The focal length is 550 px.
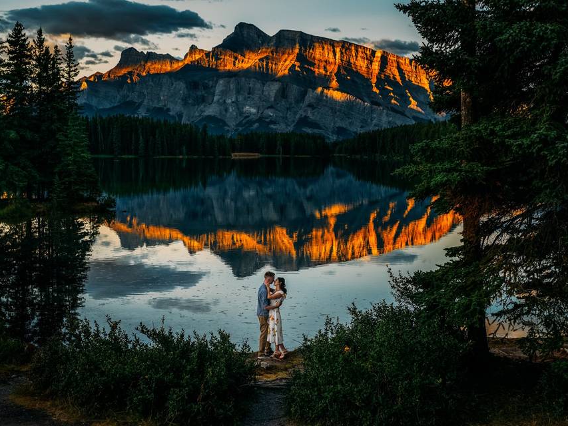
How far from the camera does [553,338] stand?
10.2 metres

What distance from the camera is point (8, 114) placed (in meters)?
49.9

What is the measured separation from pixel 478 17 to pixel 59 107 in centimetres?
4962

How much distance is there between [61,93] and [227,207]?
20349 millimetres

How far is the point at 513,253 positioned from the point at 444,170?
7.09ft

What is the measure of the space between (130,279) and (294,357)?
43.6 feet

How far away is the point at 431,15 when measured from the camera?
37.4 feet

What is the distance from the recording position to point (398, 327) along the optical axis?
39.0 ft

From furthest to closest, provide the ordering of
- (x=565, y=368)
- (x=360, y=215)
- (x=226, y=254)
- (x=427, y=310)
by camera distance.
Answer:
1. (x=360, y=215)
2. (x=226, y=254)
3. (x=427, y=310)
4. (x=565, y=368)

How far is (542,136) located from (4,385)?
12430mm

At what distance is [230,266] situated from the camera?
3009 cm

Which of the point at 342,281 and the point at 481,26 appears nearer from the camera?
the point at 481,26

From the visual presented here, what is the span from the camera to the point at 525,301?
10683 mm

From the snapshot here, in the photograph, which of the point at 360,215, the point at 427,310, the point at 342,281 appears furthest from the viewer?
the point at 360,215

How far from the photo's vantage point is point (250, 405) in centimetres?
1157

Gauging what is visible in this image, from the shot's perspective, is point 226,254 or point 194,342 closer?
point 194,342

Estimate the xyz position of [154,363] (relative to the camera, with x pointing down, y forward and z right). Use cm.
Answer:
(298, 1089, -256)

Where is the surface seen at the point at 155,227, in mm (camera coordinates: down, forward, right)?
(1179, 45358, -10553)

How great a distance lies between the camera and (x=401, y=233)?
4293 cm

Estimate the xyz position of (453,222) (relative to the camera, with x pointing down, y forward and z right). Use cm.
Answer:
(86, 4862, 1498)

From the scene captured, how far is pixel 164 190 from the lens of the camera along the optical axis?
77634 mm

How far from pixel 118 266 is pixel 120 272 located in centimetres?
153

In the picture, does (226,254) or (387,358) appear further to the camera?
(226,254)
